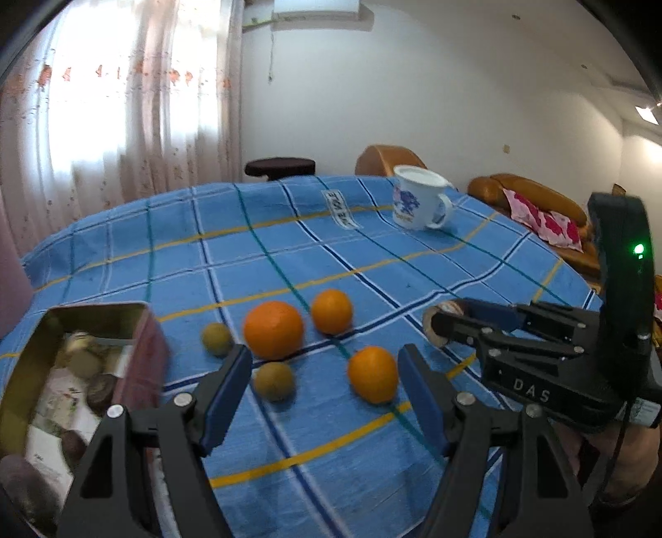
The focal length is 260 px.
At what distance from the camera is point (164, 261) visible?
0.287 metres

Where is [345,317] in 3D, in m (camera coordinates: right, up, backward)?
(0.018, -0.028, -0.206)

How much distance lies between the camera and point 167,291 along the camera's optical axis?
24.0 cm

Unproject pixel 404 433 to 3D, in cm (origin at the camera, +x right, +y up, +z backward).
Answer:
(5.3, -9.8, -13.8)

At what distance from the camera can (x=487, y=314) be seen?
6.47 inches

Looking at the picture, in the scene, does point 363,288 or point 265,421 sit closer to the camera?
point 265,421

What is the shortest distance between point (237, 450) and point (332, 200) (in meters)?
0.387

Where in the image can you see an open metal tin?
[95, 308]

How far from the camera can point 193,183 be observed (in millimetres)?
1567

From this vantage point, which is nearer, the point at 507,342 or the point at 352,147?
the point at 507,342

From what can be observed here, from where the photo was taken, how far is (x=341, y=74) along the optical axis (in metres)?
1.768

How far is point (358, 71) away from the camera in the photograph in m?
1.735

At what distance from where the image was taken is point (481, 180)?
2.047 metres

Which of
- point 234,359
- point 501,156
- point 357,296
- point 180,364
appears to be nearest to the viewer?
point 234,359

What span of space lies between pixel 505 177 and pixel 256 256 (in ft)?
9.273

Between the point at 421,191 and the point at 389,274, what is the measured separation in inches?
7.01

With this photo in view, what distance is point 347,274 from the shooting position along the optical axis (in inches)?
11.29

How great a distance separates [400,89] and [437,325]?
2562mm
